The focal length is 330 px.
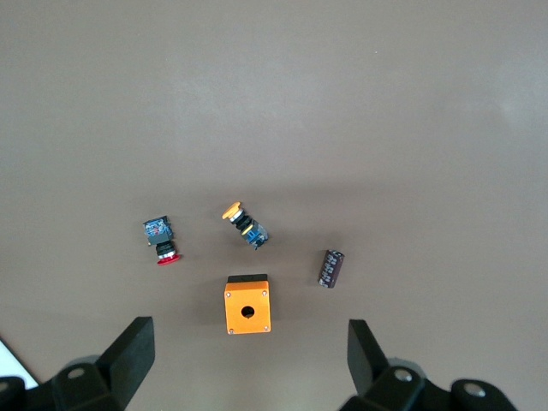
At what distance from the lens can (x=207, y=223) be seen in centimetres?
57.0

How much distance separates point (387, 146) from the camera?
1.823 ft

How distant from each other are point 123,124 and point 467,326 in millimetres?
720

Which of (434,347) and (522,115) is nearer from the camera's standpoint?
(522,115)

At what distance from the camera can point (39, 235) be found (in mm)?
561

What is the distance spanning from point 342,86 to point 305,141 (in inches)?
4.20

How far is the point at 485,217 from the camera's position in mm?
590

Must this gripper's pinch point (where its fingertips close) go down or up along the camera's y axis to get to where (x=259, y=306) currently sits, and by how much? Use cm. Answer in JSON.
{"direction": "down", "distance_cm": 10.3}

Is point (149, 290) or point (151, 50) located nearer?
point (151, 50)

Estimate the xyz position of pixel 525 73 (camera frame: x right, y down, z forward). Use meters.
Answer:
(0.411, -0.221, 0.542)

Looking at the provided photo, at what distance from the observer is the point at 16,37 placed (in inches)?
19.58

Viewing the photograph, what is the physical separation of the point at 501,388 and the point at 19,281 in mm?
941

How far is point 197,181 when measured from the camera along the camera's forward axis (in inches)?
21.81

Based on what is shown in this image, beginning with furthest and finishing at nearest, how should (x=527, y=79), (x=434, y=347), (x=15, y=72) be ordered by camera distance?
(x=434, y=347) > (x=527, y=79) > (x=15, y=72)

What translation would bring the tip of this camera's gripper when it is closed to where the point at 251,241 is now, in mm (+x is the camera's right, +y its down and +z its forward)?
(-30, -4, 381)

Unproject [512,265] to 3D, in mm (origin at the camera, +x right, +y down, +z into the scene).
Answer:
(440, 110, 611)

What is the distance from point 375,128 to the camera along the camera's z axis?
0.548 m

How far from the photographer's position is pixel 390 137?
1.813 ft

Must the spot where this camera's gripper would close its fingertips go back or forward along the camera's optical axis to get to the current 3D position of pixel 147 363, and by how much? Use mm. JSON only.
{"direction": "back", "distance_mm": 22}

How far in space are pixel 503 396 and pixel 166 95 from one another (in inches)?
21.39

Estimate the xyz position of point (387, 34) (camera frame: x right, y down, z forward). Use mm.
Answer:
(176, -272, 520)

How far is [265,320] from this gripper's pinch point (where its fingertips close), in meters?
0.400

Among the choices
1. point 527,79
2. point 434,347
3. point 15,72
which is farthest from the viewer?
point 434,347

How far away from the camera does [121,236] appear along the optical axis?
0.568 meters

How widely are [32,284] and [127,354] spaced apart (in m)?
0.597

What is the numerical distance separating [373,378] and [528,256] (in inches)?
25.98
